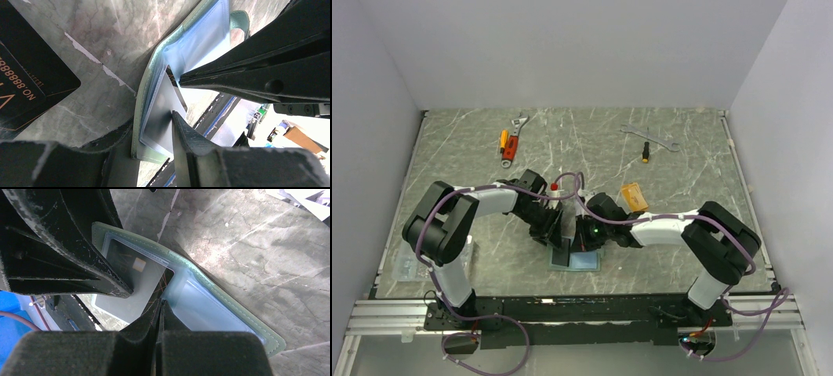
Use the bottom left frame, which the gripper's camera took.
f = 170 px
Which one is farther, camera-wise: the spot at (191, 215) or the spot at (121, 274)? The spot at (121, 274).
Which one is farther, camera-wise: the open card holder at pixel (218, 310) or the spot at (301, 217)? The open card holder at pixel (218, 310).
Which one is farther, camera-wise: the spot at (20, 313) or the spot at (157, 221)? The spot at (20, 313).
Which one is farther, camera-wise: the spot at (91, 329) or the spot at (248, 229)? The spot at (91, 329).
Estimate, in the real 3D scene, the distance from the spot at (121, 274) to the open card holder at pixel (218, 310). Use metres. 0.08 meters.
